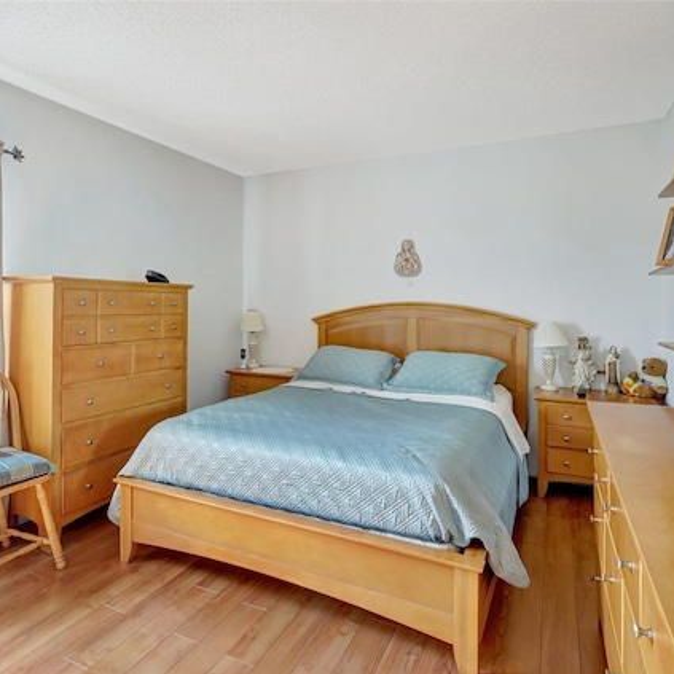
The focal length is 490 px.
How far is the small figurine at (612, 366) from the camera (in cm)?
325.8
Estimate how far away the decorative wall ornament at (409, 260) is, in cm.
391.4
